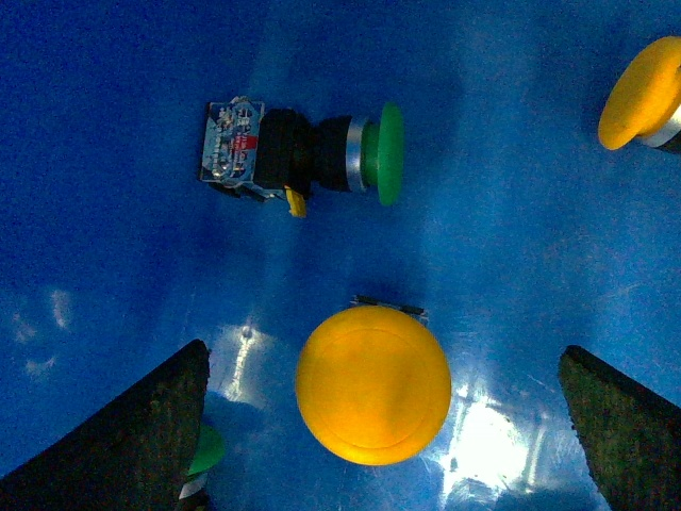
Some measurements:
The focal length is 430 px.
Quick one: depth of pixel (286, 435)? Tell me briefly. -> Looking through the camera, pixel (286, 435) is about 7.1 inches away.
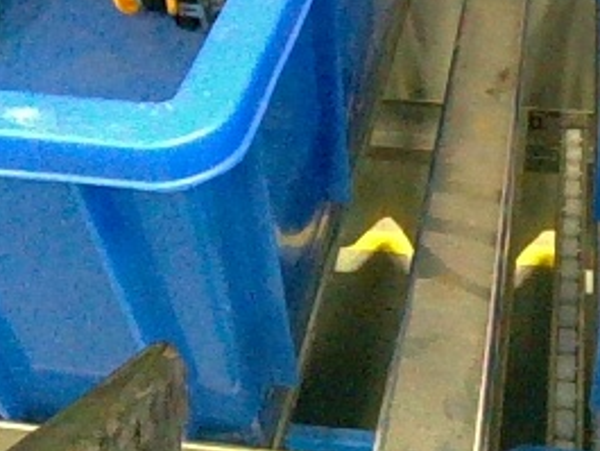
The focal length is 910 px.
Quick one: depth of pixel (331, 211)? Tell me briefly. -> Looking through the camera, pixel (331, 211) is about 15.9 inches away.
